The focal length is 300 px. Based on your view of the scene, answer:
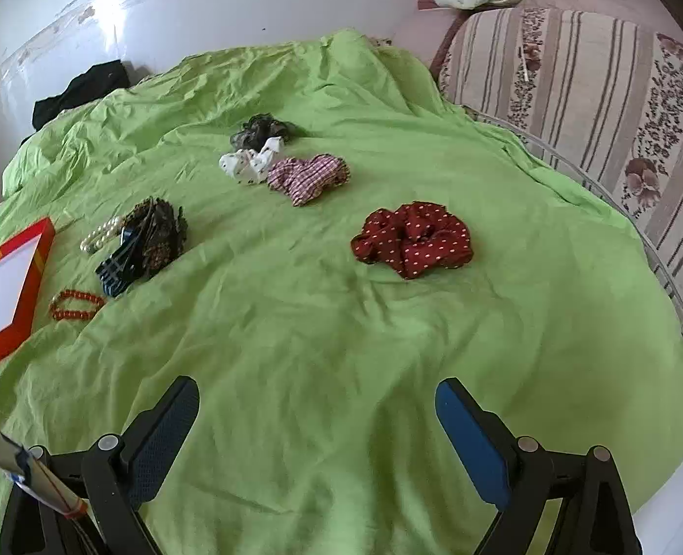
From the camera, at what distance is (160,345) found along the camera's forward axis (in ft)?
0.580

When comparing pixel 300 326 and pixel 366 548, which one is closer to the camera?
pixel 366 548

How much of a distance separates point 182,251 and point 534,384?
0.304m

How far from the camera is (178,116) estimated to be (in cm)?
47.7

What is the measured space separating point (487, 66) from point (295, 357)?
1.975ft

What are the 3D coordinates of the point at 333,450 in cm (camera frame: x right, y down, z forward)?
(-0.2, 8.3, 12.8)

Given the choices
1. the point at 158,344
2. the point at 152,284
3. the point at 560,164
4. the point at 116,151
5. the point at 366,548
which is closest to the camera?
the point at 366,548

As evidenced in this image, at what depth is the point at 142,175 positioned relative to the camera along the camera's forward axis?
0.426 metres

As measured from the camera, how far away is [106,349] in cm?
16.4

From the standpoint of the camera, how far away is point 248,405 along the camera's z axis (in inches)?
5.64

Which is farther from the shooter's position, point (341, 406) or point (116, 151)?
point (116, 151)

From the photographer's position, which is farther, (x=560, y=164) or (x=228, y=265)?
(x=560, y=164)

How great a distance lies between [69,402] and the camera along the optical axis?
0.127 metres

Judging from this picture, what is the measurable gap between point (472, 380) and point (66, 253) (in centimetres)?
45.4

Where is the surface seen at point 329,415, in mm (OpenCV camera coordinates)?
(-5, 70, 143)

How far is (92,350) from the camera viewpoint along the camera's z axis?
163 millimetres

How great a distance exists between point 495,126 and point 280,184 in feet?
1.332

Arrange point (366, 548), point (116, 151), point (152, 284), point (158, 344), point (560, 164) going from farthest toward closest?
point (116, 151) → point (560, 164) → point (152, 284) → point (158, 344) → point (366, 548)

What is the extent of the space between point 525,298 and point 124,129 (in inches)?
28.62

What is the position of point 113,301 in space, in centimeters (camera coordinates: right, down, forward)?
(-20.3, 1.8, 21.3)

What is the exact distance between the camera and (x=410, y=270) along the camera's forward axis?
8.57 inches

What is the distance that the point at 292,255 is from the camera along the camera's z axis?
0.245 meters

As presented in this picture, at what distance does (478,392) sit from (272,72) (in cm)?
64.4
